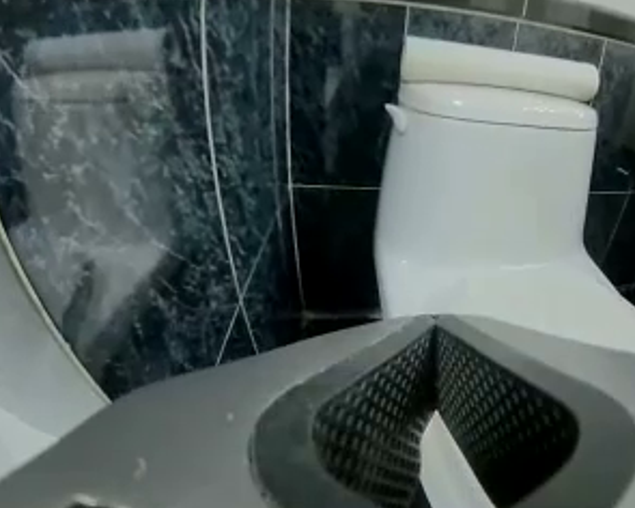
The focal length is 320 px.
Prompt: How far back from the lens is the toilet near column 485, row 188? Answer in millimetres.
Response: 463

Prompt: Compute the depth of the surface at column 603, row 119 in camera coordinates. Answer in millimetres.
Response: 516

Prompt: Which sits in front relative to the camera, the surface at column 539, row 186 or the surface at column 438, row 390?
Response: surface at column 438, row 390

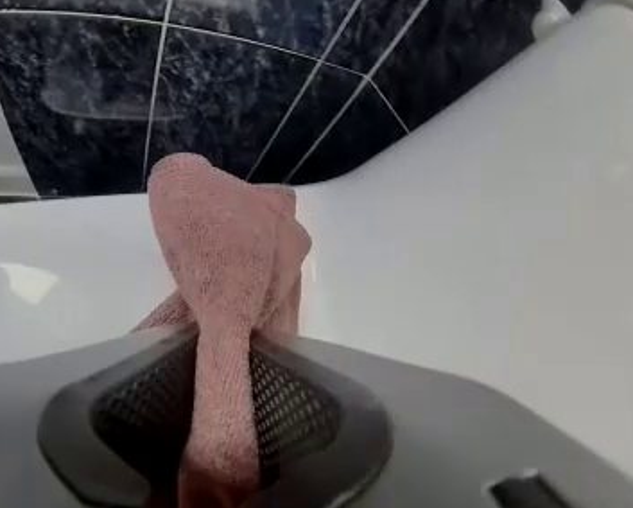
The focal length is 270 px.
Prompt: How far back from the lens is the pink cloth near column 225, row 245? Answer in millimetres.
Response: 107

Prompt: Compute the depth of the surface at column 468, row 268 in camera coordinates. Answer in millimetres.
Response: 155

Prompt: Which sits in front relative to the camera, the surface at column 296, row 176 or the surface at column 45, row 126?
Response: surface at column 45, row 126

